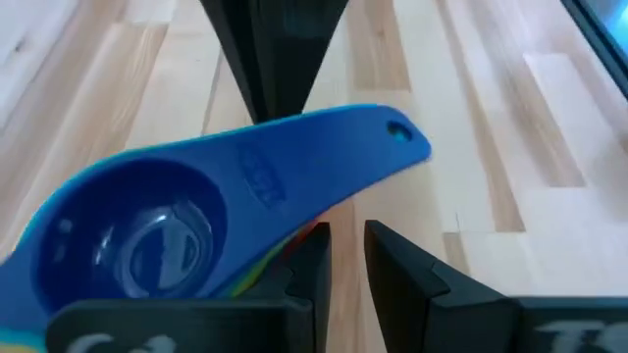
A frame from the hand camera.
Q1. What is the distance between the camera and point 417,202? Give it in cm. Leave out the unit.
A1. 17.2

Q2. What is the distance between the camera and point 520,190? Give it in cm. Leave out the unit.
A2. 17.5

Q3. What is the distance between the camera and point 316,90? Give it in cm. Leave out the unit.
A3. 21.2

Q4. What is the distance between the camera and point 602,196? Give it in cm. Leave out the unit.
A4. 17.4

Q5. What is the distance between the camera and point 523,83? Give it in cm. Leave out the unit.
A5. 21.8

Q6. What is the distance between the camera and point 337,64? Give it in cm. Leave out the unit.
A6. 22.5

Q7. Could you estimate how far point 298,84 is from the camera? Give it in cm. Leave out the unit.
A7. 12.6

